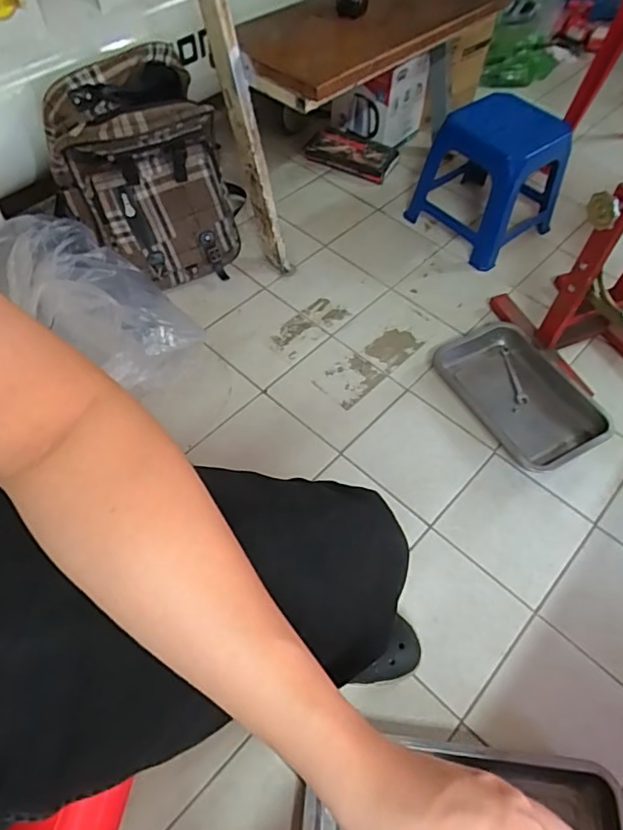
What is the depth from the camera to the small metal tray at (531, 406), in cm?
101.5
